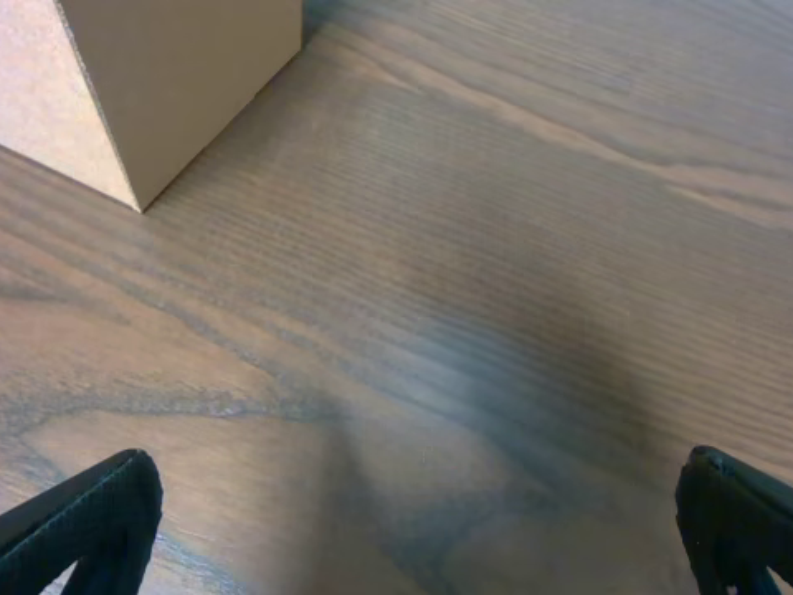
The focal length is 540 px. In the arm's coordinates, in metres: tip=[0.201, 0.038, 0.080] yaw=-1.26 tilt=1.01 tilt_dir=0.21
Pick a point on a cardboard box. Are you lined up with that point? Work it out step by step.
Cardboard box: at (99, 83)
Spot straight below the gripper: (365, 558)
Error right in the image ≈ -0.101 m
Error up in the image ≈ 0.128 m
Image right, in the arm's axes = (cos(yaw), sin(yaw)) = (cos(-1.26), sin(-1.26)) = (0.306, -0.952)
Image up, in the arm's axes = (-sin(yaw), cos(yaw)) = (0.952, 0.306)
Move = error right × image right + error up × image up = -0.101 × (0.306, -0.952) + 0.128 × (0.952, 0.306) = (0.091, 0.135) m
Goal = tip + move = (0.201, 0.038) + (0.091, 0.135) = (0.292, 0.173) m
Distance to move = √(0.091² + 0.135²) = 0.163 m
Lined up (within 0.02 m)? 0.163 ≥ 0.02, so no
